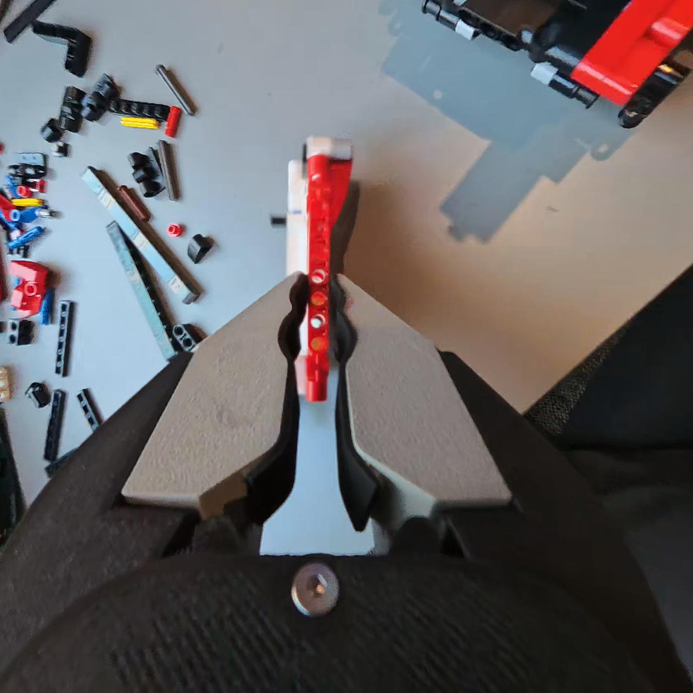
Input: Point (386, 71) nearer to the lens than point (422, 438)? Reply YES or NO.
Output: NO
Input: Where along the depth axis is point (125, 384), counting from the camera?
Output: 8.9 inches
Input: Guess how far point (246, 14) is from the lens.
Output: 6.9 inches
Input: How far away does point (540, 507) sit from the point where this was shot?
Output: 2.7 inches
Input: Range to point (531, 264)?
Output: 6.3 inches
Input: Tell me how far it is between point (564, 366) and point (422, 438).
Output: 4.4 inches
